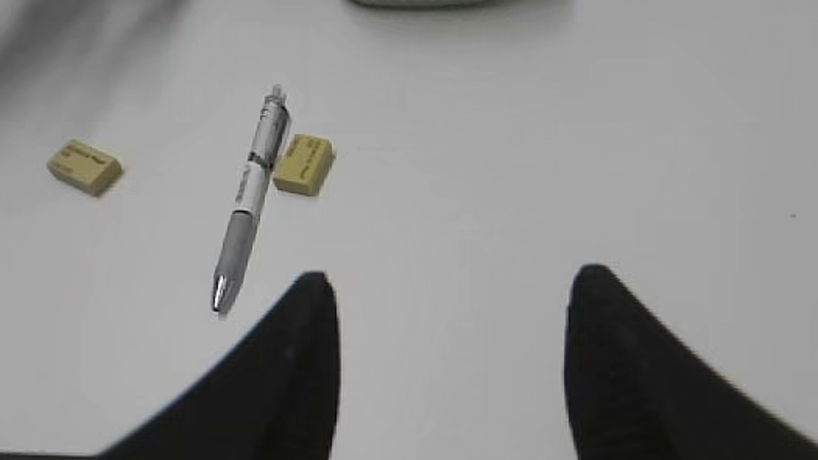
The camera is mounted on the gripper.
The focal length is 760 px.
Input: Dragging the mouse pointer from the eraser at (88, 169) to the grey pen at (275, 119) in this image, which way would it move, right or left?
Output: Right
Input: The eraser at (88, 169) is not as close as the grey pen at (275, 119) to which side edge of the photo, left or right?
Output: Right
